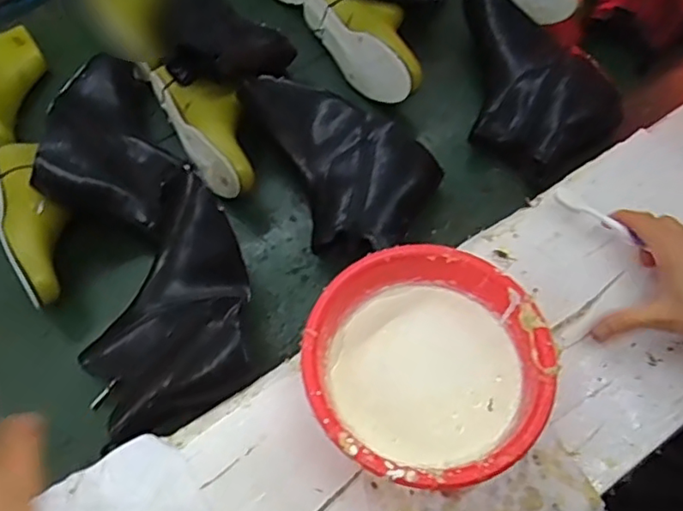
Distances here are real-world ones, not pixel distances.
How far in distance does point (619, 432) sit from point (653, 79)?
46.0 cm

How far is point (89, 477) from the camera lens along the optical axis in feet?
1.55

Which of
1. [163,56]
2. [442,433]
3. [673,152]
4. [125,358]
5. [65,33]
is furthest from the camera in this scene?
[65,33]

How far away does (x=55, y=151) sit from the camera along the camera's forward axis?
61.6 cm

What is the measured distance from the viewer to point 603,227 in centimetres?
57.0

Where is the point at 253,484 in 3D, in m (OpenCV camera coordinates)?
(-0.073, 0.190, 0.481)

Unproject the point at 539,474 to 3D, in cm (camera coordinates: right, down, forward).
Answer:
(16.1, 17.8, 47.4)

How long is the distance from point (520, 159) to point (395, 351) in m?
0.28

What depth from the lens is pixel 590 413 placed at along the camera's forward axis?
0.50 meters

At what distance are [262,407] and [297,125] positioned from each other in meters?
0.31

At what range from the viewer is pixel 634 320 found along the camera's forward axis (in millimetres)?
499

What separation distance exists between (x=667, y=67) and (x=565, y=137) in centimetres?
24.0

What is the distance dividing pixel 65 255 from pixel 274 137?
261mm

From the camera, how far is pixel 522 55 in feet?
2.29

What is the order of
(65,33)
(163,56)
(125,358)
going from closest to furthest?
(125,358) → (163,56) → (65,33)

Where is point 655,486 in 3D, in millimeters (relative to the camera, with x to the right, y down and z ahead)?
(281, 207, 521)

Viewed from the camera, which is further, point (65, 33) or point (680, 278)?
point (65, 33)

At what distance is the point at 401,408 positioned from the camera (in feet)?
1.58

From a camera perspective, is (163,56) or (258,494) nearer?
(258,494)

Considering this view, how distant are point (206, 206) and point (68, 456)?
26.9cm

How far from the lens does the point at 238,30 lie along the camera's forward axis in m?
0.72

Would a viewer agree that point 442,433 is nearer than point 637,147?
Yes

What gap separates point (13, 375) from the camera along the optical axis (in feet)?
1.92
